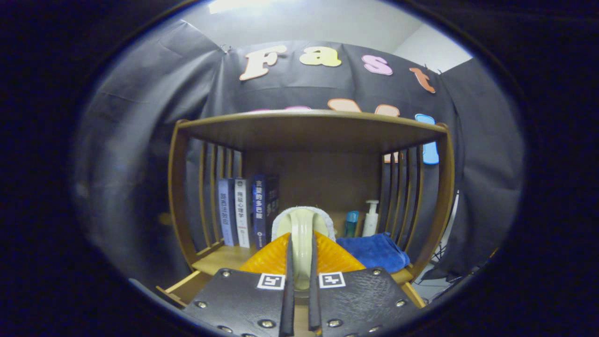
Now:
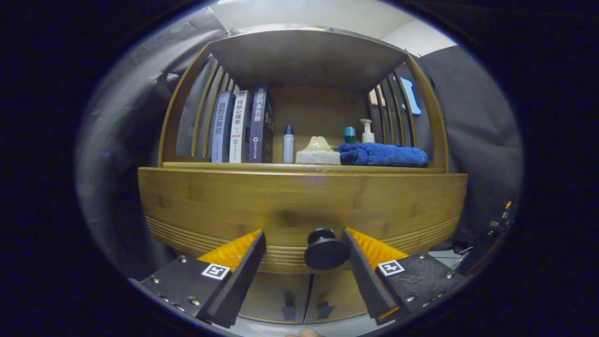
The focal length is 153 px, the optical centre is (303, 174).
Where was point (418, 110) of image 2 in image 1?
[435, 160]
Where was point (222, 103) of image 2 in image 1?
[223, 194]
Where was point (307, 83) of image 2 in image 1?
[312, 149]
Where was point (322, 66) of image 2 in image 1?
[327, 141]
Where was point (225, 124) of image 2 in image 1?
[230, 215]
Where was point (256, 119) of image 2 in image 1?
[258, 215]
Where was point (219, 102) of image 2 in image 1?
[219, 191]
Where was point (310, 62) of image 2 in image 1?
[311, 139]
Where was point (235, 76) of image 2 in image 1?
[230, 146]
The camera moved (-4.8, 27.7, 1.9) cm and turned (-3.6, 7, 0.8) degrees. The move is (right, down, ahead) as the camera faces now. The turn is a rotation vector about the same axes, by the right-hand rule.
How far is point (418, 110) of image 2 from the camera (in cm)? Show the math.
In image 1: (435, 160)
Lens distortion: too large to triangulate
Estimated depth ≈ 61.8 cm
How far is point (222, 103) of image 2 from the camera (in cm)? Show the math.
In image 1: (223, 194)
Lens distortion: too large to triangulate
Estimated depth ≈ 35.0 cm
